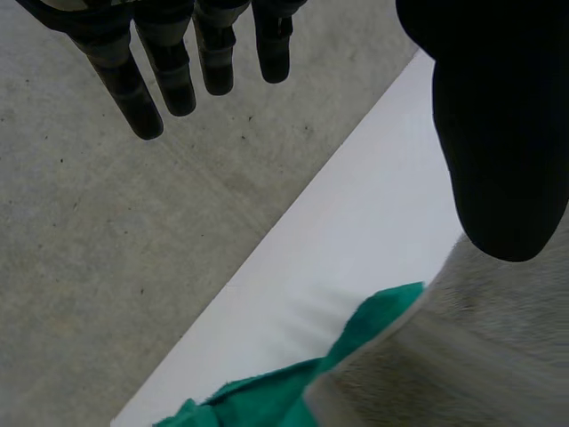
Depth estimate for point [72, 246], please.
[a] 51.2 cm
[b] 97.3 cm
a
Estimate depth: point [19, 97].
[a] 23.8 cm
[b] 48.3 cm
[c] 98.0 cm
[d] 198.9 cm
b
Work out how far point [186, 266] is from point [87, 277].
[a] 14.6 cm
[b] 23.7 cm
a
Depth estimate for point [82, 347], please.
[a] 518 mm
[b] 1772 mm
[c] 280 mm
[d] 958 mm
a
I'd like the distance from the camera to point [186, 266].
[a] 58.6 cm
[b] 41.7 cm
a
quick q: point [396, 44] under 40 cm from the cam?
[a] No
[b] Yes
a
